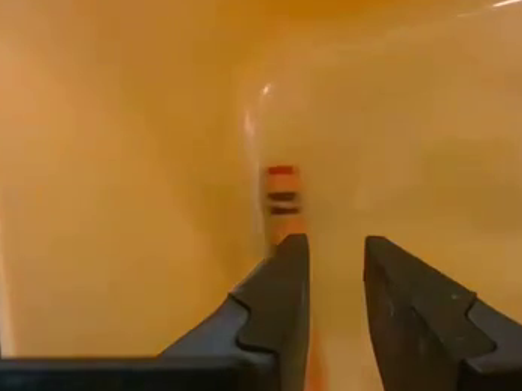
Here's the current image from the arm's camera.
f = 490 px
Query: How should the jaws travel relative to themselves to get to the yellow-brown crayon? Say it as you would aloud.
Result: Left by one centimetre / up by zero centimetres / forward by three centimetres.
